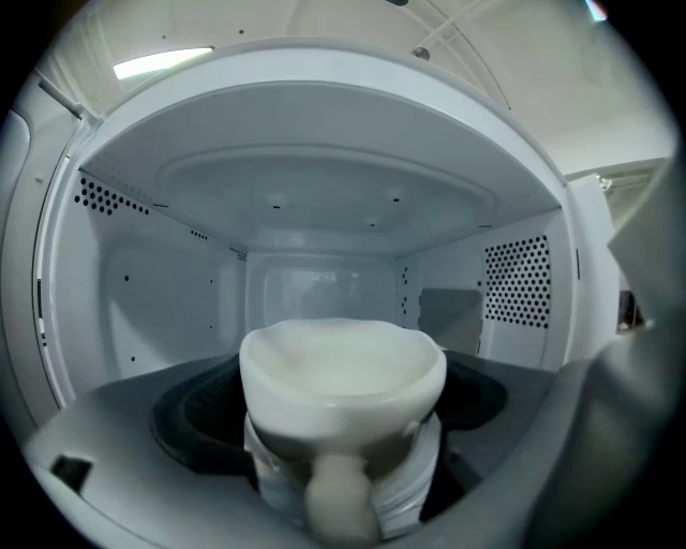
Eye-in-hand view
| true distance the surface at (328,293) to the surface at (269,272) | 5 in |
| the surface at (378,310) distance to camera | 12 in |
| the surface at (331,271)–the surface at (316,306) distance | 3 in |
| distance from camera to the surface at (331,271) | 12 in |
| distance from the surface at (241,295) to the surface at (301,298) | 4 in |
